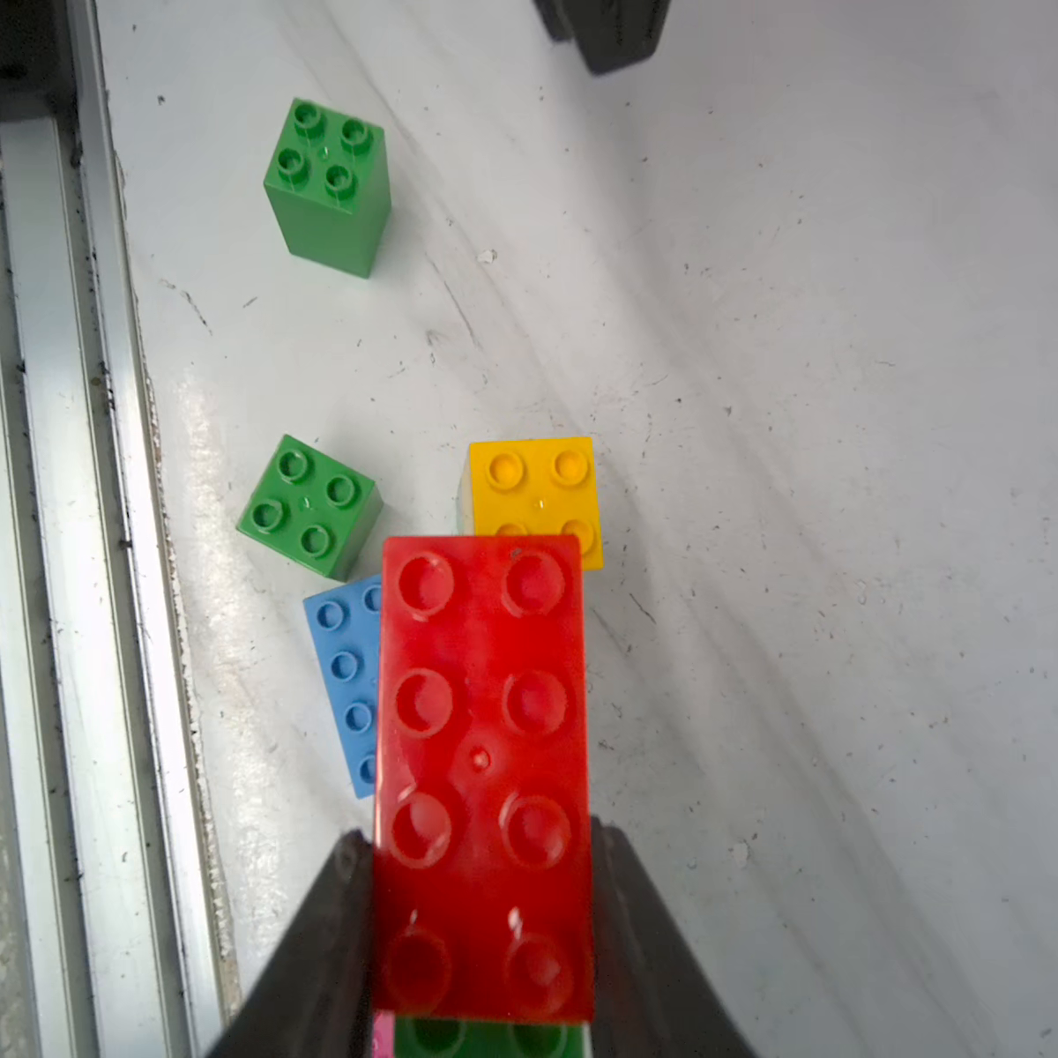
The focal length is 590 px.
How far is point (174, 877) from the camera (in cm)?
20.2
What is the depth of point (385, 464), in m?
0.225
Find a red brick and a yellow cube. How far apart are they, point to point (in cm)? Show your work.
Red brick: at (483, 714), depth ≈ 8.7 cm
Yellow cube: at (533, 491), depth ≈ 15.1 cm
Difference across the image ≈ 3.7 cm
Depth difference = 15.1 - 8.7 = 6.4 cm
Distance = sqrt(difference across the image^2 + depth difference^2) = sqrt(3.7^2 + 6.4^2) = 7.4 cm
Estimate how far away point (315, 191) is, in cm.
19.7
